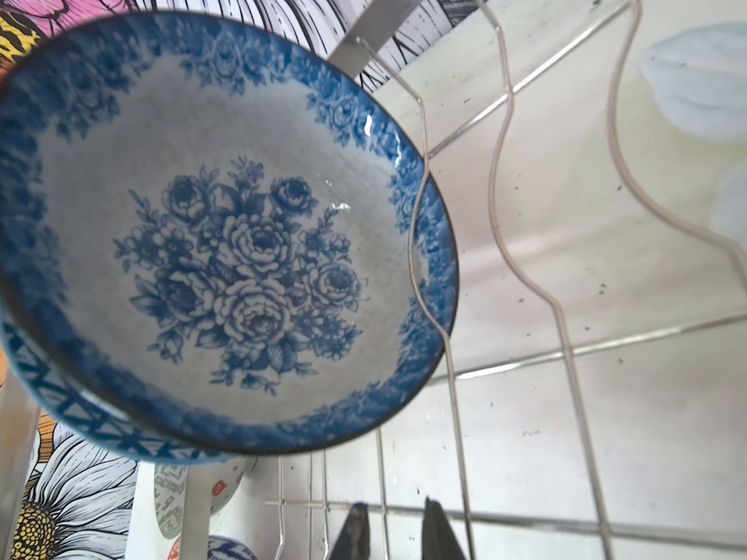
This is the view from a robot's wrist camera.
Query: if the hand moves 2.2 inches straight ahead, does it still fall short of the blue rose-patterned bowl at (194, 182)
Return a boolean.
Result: true
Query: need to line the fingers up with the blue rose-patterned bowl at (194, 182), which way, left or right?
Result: In the photo, the blue rose-patterned bowl at (194, 182) is found to the left of the gripper.
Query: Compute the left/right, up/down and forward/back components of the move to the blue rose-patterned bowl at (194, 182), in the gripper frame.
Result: The hand-frame displacement from the fingertips to the blue rose-patterned bowl at (194, 182) is 2.8 inches to the left, 2.7 inches up and 3.1 inches forward.
